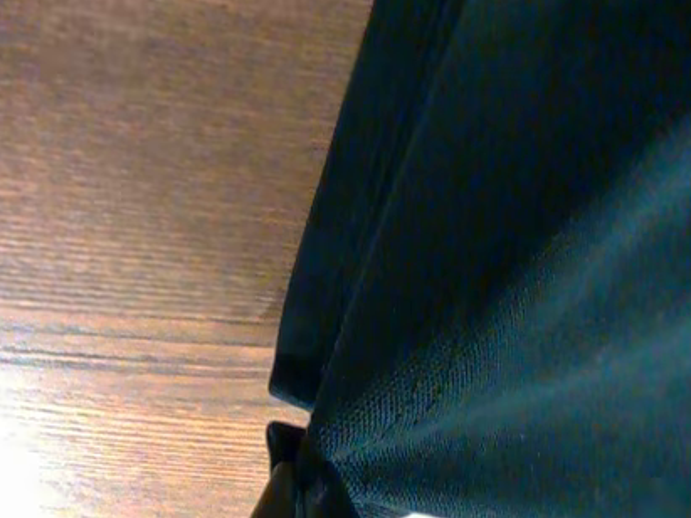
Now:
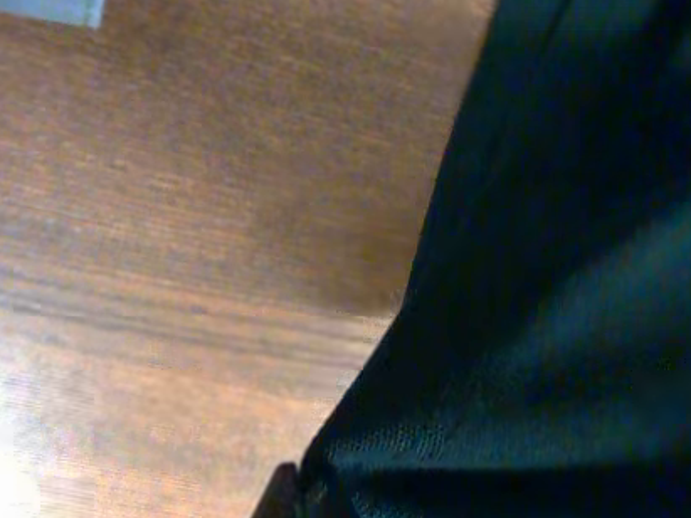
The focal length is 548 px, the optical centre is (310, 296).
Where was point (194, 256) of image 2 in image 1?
[52, 270]
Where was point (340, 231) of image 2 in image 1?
[216, 222]
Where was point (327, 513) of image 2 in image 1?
on the gripper
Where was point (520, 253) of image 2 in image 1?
[431, 223]
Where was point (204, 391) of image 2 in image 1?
[91, 420]
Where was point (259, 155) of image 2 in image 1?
[107, 145]
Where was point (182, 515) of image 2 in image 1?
out of view
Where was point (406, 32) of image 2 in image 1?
out of view
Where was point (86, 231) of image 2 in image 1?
out of view
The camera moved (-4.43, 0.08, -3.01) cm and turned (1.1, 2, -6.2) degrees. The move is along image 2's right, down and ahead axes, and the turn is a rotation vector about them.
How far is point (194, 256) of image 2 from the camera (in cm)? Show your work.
In image 1: (52, 270)
Lens distortion: small
With the camera's turn undone = (52, 270) rotated by (-1.1, -2, 6.2) degrees = (32, 251)
Shift in x = 32 - 194 = -162 px
Pixels from centre = 32 - 310 = -278 px
Depth = (focal length * move right - pixels from centre * move ahead) / shift = (548 * (-4.43) - (-278) * (-3.01)) / (-162) = (-2427.64 - 836.78) / (-162) = -3264.42 / (-162) = 20.2 cm
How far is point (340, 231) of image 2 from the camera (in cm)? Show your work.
In image 1: (216, 222)
Lens distortion: small
With the camera's turn undone = (216, 222) rotated by (-1.1, -2, 6.2) degrees = (205, 221)
Shift in x = 205 - 340 = -135 px
Pixels from centre = 205 - 310 = -105 px
Depth = (focal length * move right - pixels from centre * move ahead) / shift = (548 * (-4.43) - (-105) * (-3.01)) / (-135) = (-2427.64 - 316.05) / (-135) = -2743.69 / (-135) = 20.3 cm
